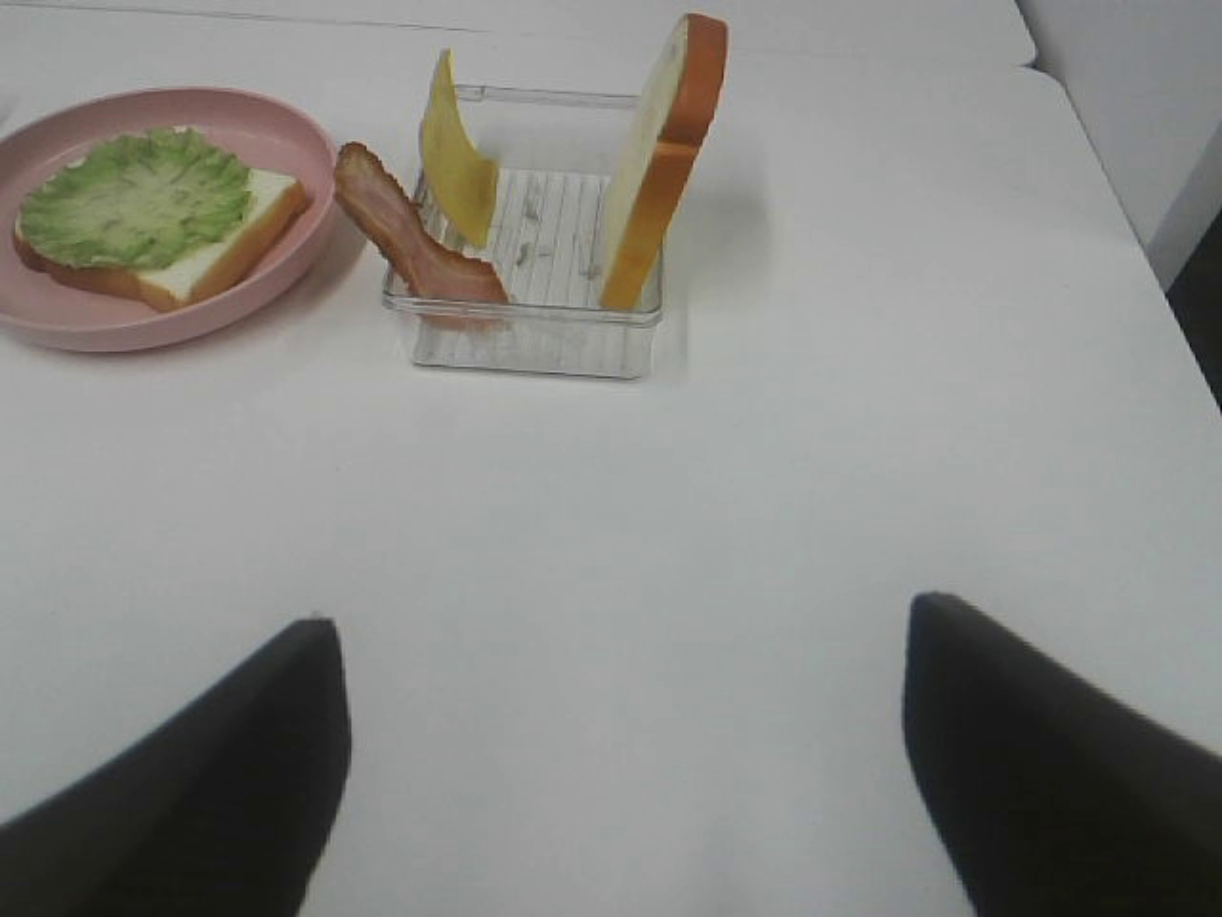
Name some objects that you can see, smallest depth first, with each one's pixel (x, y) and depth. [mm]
1. bread slice: [678, 102], 419 mm
2. bacon strip: [369, 195], 434 mm
3. bread slice: [277, 199], 522 mm
4. yellow cheese slice: [463, 184], 532 mm
5. pink plate: [264, 130], 577 mm

